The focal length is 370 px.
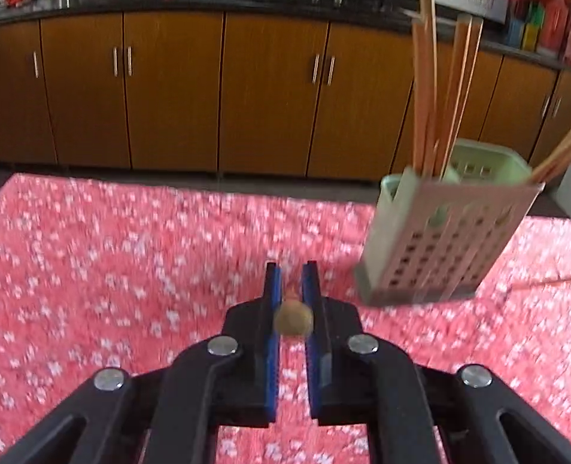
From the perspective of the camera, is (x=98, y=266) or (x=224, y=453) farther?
(x=98, y=266)

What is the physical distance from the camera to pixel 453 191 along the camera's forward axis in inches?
9.59

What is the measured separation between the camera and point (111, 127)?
1351mm

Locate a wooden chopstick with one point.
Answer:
[293,319]

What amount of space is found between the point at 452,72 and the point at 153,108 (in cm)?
136.0

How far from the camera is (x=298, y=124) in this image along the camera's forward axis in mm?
1422

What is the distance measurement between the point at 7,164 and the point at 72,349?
1.709 meters

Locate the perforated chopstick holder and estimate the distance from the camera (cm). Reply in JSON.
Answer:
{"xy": [449, 240], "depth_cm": 28.3}

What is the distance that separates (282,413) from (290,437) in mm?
20

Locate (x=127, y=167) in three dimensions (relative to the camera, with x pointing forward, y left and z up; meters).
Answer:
(1.487, 0.690, 0.264)

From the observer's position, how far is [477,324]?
32.1 centimetres

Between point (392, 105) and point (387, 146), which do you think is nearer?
point (392, 105)

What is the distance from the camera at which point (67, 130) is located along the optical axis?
1.335 m

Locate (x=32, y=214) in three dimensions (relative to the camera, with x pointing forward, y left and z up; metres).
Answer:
(0.356, 0.294, 0.011)

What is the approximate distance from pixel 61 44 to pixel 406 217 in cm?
143.9

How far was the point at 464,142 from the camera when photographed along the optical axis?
0.291m

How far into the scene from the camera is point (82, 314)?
0.913ft

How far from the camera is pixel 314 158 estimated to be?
153.7 centimetres

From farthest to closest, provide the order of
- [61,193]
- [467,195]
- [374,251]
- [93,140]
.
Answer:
[93,140] → [61,193] → [374,251] → [467,195]
